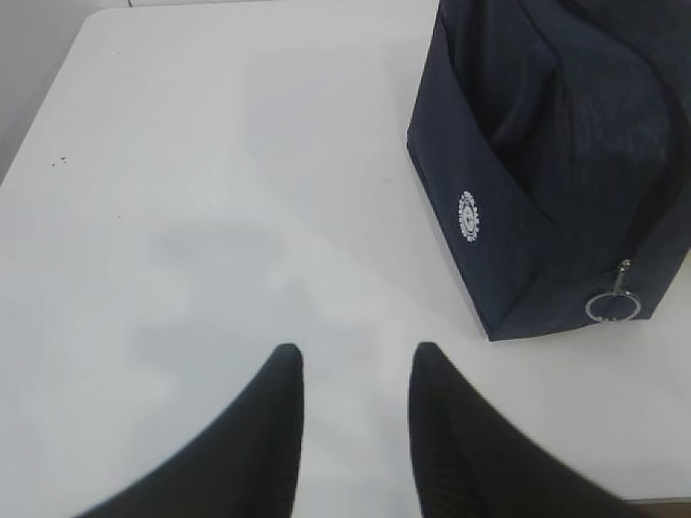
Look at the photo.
### how far do I still have to push forward to be even with the bag located at <561, 162>
In centimeters, please.
14.3

### vertical offset, wrist-cam image, gripper line to the bag located at <561, 162>
In centimeters, please.
up: 2.1

### Give the horizontal offset in the image from the fingertips to the bag located at <561, 162>. In centimeters, please.
right: 9.5

